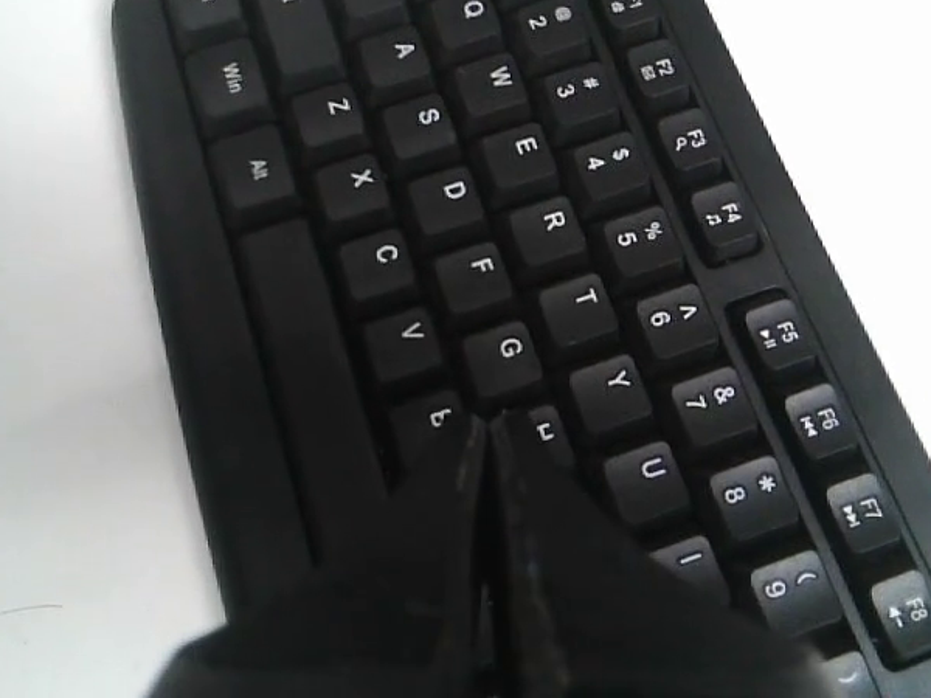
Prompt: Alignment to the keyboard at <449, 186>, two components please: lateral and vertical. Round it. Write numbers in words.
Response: left: one centimetre; up: four centimetres

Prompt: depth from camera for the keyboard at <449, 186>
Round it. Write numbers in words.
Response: seventeen centimetres

